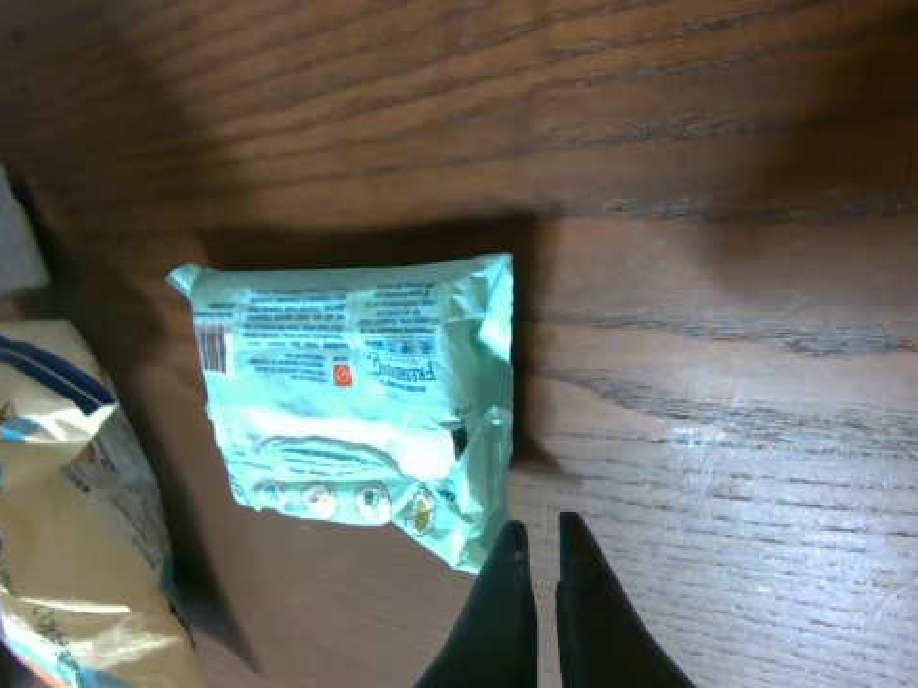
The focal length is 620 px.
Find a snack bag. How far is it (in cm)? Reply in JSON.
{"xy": [358, 369], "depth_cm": 14.4}
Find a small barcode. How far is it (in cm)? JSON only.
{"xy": [213, 335], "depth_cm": 17.2}
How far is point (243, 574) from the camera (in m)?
0.273
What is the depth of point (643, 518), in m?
0.155
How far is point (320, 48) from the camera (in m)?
0.153
